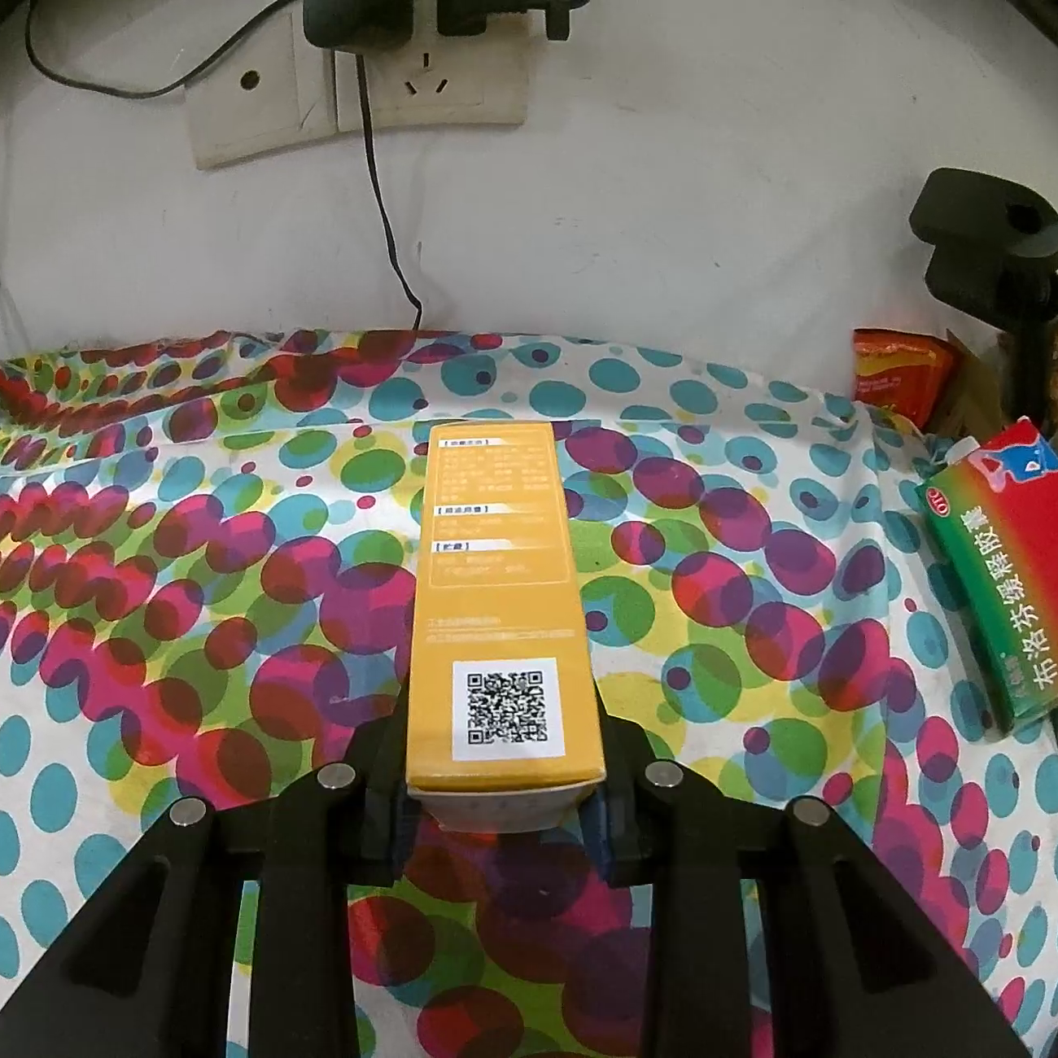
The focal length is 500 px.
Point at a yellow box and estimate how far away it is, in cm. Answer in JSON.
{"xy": [500, 602], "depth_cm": 8.9}
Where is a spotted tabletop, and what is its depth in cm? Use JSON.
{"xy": [92, 651], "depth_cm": 13.2}
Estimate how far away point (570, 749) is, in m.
0.073
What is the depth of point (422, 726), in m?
0.076
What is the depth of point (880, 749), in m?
0.094
